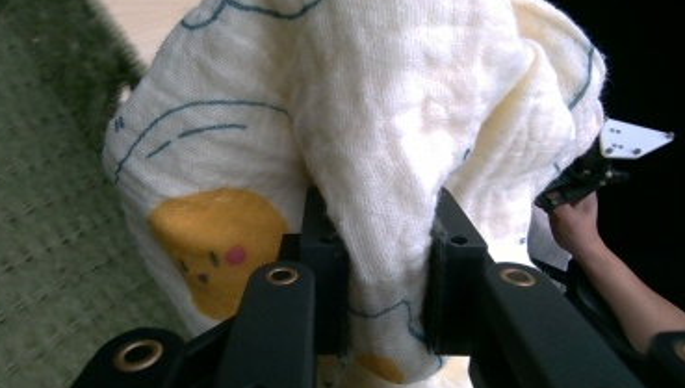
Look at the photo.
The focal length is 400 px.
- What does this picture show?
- A black gripper is pinching a cream-coloured cloth with printed drawings above a green textured surface, with a person's arm visible at the right.
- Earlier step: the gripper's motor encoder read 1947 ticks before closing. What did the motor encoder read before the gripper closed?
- 1947 ticks
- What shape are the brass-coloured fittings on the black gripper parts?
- Round, like rings
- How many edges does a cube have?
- 12 edges
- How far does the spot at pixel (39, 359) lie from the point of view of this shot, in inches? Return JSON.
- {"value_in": 8.8}
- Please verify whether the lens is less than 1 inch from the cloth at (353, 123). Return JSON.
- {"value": false}
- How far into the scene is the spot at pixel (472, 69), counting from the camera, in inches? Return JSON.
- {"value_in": 3.4}
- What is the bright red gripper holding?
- The gripper is black, not red; it holds a cloth.
